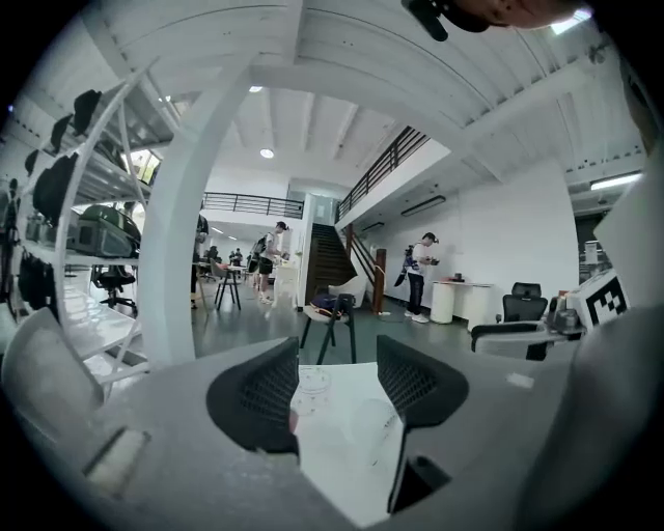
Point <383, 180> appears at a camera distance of 2.98 metres.
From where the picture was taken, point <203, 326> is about 1.41 metres away.
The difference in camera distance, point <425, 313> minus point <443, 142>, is 1.59 metres.
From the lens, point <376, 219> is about 4.80 metres away.
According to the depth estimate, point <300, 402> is 0.26 metres from the camera.
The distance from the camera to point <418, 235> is 3.59 metres.
